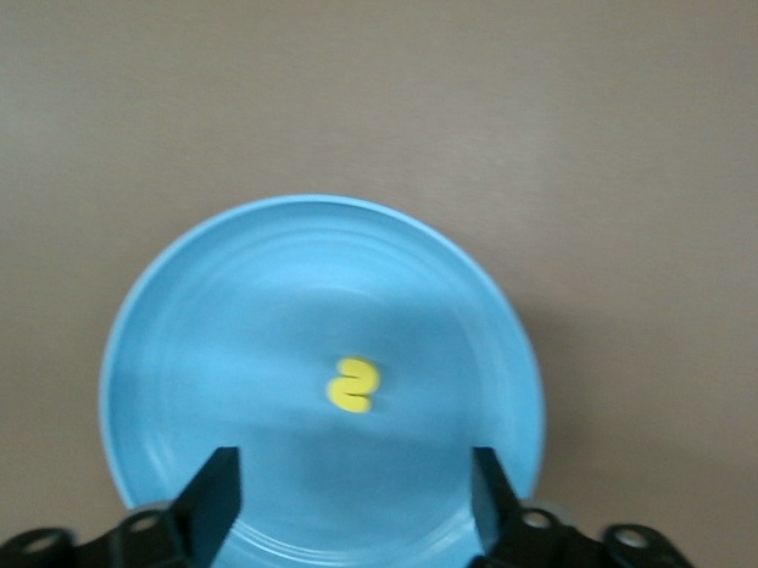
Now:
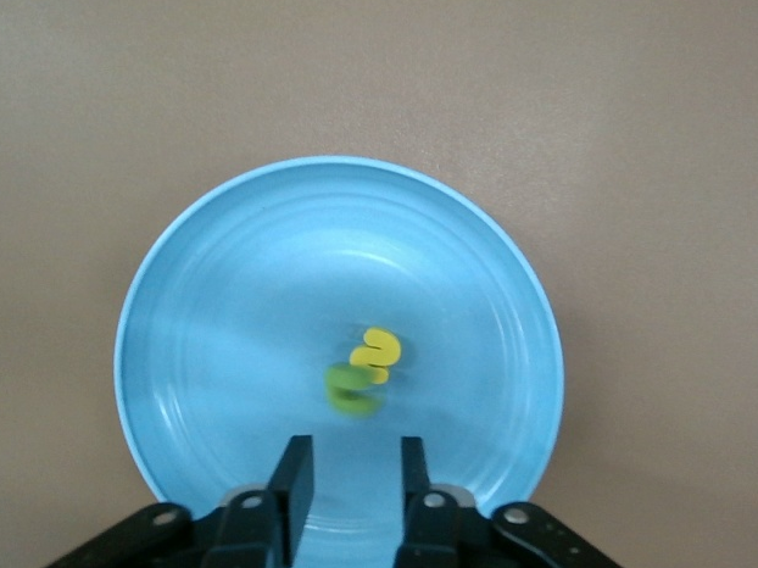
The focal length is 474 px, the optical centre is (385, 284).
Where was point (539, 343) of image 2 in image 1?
[511, 353]
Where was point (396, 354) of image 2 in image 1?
[375, 381]
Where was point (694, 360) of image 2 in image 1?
[678, 353]
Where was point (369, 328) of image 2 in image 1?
[346, 358]
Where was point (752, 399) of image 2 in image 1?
[745, 386]
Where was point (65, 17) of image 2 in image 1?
[34, 99]
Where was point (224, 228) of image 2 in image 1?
[194, 276]
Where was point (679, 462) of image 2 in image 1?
[679, 460]
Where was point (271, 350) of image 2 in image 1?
[253, 388]
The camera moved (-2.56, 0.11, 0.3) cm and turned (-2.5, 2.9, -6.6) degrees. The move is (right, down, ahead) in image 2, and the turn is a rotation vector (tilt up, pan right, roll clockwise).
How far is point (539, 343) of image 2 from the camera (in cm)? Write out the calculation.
In image 1: (511, 353)
Lens distortion: small
Without the rotation = (511, 353) rotated by (2.5, -2.9, 6.6) degrees = (478, 344)
Disparity in x = 478 - 539 = -61 px
Pixels from centre = 478 - 385 = 93 px
Depth = (focal length · move right - pixels from centre · move ahead) / disparity = (474 · (-2.56) - 93 · 0.3) / (-61) = (-1213.44 - 27.9) / (-61) = -1241.34 / (-61) = 20.3 cm
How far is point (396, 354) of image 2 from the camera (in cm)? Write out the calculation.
In image 1: (375, 381)
Lens distortion: small
Without the rotation = (375, 381) rotated by (2.5, -2.9, 6.6) degrees = (341, 357)
Disparity in x = 341 - 396 = -55 px
Pixels from centre = 341 - 385 = -44 px
Depth = (focal length · move right - pixels from centre · move ahead) / disparity = (474 · (-2.56) - (-44) · 0.3) / (-55) = (-1213.44 - (-13.2)) / (-55) = -1200.24 / (-55) = 21.8 cm
